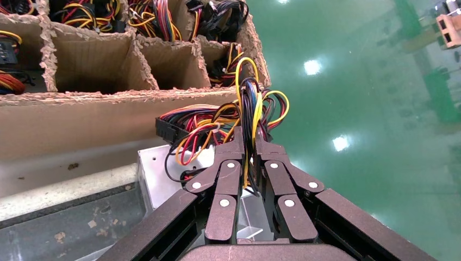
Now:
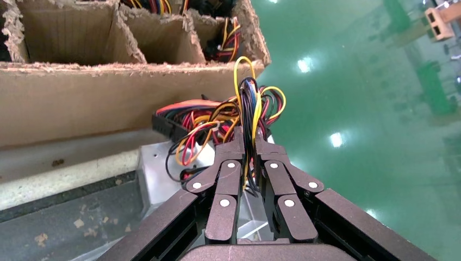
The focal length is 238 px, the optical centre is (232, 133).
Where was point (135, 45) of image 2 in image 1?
[148, 71]
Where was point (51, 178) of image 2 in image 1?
[72, 186]
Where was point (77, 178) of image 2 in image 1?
[94, 186]
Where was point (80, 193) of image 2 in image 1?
[94, 197]
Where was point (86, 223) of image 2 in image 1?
[98, 224]
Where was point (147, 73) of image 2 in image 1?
[158, 98]
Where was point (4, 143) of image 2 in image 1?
[33, 153]
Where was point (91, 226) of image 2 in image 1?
[102, 227]
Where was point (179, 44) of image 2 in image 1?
[187, 65]
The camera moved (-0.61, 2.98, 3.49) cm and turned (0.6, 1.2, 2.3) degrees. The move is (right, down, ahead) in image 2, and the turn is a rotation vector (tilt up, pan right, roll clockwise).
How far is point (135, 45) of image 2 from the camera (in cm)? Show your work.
In image 1: (148, 71)
Lens distortion: small
With the camera's turn undone = (148, 71) rotated by (-0.6, -1.2, -2.3) degrees = (140, 77)
Parallax in y = 77 - 45 = 32 px
Pixels from centre = 77 - 133 = -56 px
Depth = (focal length * move down - pixels from centre * move ahead) / parallax = (238 * 2.98 - (-56) * 3.49) / 32 = (709.24 - (-195.44)) / 32 = 904.68 / 32 = 28.3 cm
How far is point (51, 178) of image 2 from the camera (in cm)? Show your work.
In image 1: (72, 186)
Lens distortion: small
With the camera's turn undone = (72, 186) rotated by (-0.6, -1.2, -2.3) degrees = (67, 196)
Parallax in y = 196 - 178 = 18 px
Pixels from centre = 196 - 133 = 63 px
Depth = (focal length * move down - pixels from centre * move ahead) / parallax = (238 * 2.98 - 63 * 3.49) / 18 = (709.24 - 219.87) / 18 = 489.37 / 18 = 27.2 cm
